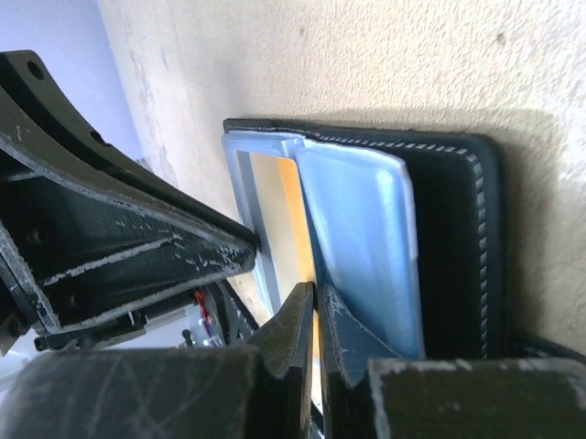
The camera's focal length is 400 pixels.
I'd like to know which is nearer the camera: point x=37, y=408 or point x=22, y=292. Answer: Point x=37, y=408.
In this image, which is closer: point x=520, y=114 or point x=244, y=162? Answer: Point x=520, y=114.
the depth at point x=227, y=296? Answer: 362 millimetres.
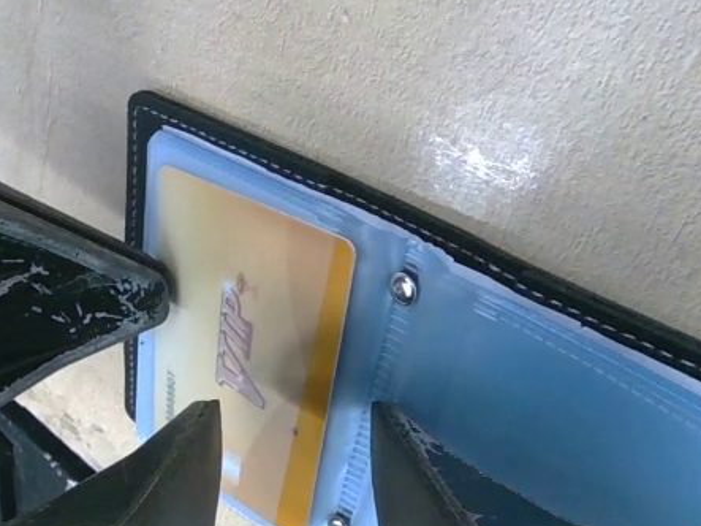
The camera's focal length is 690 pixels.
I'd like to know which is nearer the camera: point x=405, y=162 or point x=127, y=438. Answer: Point x=405, y=162.
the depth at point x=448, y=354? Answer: 133 millimetres.
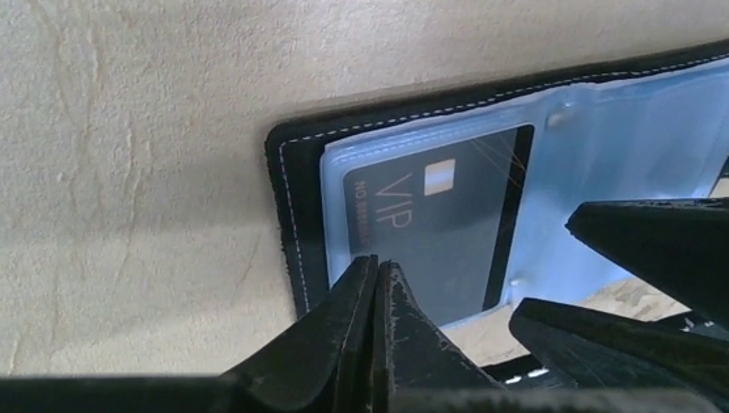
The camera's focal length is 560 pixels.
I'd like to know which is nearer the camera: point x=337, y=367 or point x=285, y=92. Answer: Point x=337, y=367.
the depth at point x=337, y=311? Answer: 104 millimetres.
